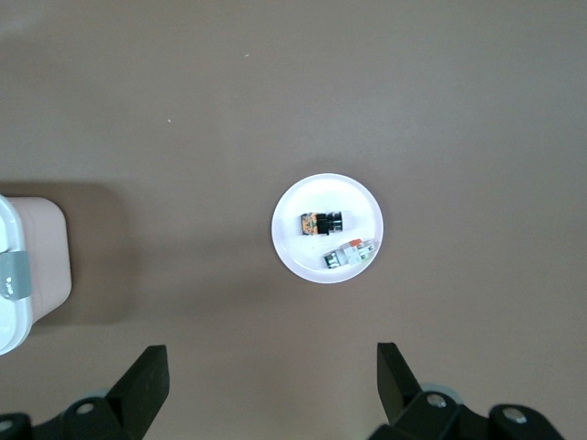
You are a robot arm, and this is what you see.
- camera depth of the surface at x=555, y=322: 61.6cm.
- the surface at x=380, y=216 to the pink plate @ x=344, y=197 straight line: 6.7cm.
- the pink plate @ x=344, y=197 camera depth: 59.6cm.
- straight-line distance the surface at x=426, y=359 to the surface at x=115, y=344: 56.4cm.
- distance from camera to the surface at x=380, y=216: 58.9cm.
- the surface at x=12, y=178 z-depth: 61.1cm.
